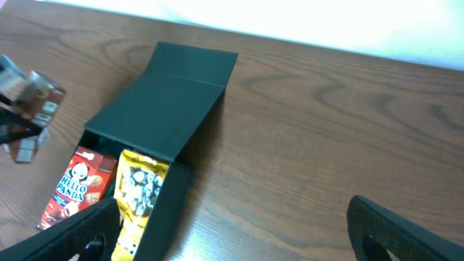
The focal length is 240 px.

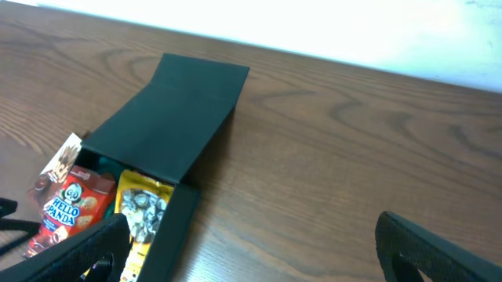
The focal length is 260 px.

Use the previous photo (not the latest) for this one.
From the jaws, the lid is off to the left as seen in the photo.
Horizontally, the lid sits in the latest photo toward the left.
